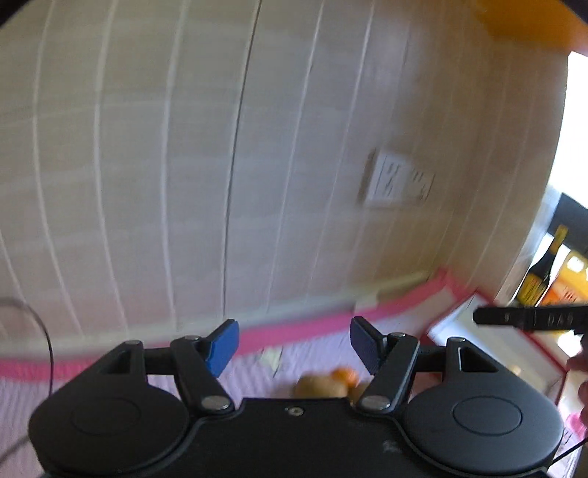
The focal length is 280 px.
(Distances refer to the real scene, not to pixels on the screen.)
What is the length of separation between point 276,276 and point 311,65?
29.3cm

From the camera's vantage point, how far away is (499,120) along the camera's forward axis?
409mm

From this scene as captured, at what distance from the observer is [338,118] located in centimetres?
31.0

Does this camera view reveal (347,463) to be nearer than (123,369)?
Yes

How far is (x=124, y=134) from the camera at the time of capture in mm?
207

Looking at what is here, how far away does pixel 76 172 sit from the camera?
0.649 ft

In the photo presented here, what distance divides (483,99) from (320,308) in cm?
56.3

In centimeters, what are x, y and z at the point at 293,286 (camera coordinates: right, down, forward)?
(-0.4, 4.8, 43.6)

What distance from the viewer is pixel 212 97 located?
0.232m

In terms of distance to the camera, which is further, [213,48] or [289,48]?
[289,48]

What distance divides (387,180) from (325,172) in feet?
0.384

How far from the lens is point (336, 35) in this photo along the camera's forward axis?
24.3 cm

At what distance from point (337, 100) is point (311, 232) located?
0.186 metres

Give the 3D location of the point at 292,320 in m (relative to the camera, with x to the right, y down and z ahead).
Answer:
(-0.006, 0.105, 0.448)

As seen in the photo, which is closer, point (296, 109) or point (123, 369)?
point (123, 369)

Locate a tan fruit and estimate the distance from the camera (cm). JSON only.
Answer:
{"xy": [318, 386], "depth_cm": 31.0}

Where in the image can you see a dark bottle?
(540,276)

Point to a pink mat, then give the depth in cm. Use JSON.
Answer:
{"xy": [257, 371], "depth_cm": 35.0}

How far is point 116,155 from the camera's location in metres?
0.214

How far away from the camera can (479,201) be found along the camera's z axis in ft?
1.640
